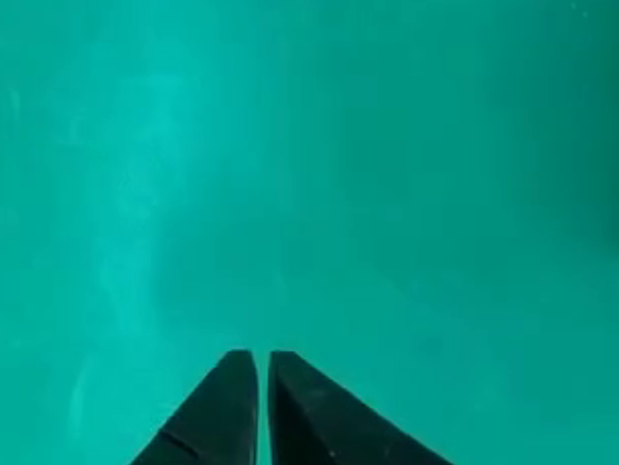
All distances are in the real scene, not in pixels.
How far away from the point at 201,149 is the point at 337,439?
22.3 cm

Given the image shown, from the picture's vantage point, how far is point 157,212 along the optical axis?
28.4 centimetres

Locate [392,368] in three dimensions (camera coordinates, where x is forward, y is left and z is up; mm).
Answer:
(297, -36, -60)

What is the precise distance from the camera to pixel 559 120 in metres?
0.29

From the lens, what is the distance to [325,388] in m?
0.09

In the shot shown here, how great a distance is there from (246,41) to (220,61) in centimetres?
1.4

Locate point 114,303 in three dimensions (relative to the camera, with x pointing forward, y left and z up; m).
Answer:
(0.285, 0.087, -0.032)

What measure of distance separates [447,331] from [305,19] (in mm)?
146

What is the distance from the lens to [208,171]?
28.4 centimetres

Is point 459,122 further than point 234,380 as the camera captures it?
Yes

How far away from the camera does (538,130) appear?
0.963 ft

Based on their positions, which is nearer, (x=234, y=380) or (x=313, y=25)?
(x=234, y=380)

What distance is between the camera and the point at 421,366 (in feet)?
0.98

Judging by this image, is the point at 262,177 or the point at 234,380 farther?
the point at 262,177

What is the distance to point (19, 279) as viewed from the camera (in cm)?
28.1

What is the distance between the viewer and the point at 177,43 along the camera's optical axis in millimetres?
279

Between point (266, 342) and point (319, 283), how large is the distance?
3.5 centimetres

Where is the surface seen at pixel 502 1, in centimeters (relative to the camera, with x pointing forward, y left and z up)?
(28.8, -7.7, 9.4)

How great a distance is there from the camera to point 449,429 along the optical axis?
0.988 feet

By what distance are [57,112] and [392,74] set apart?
0.14 m

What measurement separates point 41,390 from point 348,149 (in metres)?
0.17
